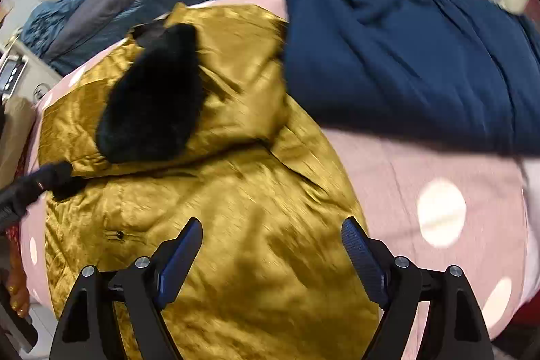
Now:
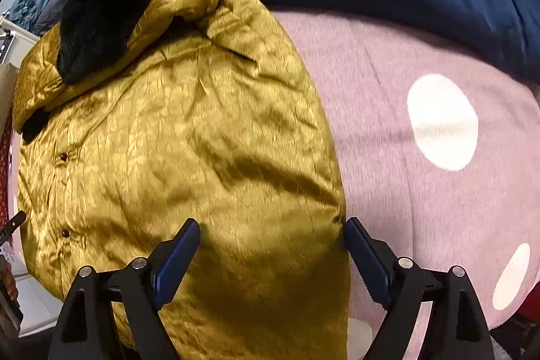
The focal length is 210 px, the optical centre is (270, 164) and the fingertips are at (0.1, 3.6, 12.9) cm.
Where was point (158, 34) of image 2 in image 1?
[226, 147]
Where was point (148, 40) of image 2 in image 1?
[214, 149]
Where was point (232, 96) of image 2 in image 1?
[303, 217]
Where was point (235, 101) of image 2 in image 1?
[307, 222]
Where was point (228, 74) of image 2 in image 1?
[296, 195]
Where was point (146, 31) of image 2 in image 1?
[213, 144]
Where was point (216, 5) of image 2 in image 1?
[280, 126]
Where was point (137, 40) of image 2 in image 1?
[203, 148]
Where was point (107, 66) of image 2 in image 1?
[163, 160]
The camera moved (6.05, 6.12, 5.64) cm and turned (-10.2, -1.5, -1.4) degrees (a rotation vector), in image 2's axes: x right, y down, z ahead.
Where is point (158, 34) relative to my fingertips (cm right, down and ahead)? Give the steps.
Match in image 1: (226, 147)
Lens distortion: too large to triangulate
Depth by eye ≈ 14.7 cm
Right of the camera ≈ -10.4 cm
Down from the camera ≈ -12.2 cm
Offset = (right, down, depth) − fingertips = (-10.4, -12.2, 14.7) − (0.1, 3.6, 12.9) = (-10.5, -15.8, 1.8) cm
Between the fingers? no
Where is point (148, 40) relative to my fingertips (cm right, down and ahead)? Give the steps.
Match in image 1: (214, 149)
Lens distortion: too large to triangulate
Depth by eye ≈ 14.8 cm
Right of the camera ≈ -11.6 cm
Down from the camera ≈ -11.7 cm
Offset = (right, down, depth) − fingertips = (-11.6, -11.7, 14.8) − (0.1, 3.6, 12.9) = (-11.7, -15.3, 1.9) cm
Between the fingers? no
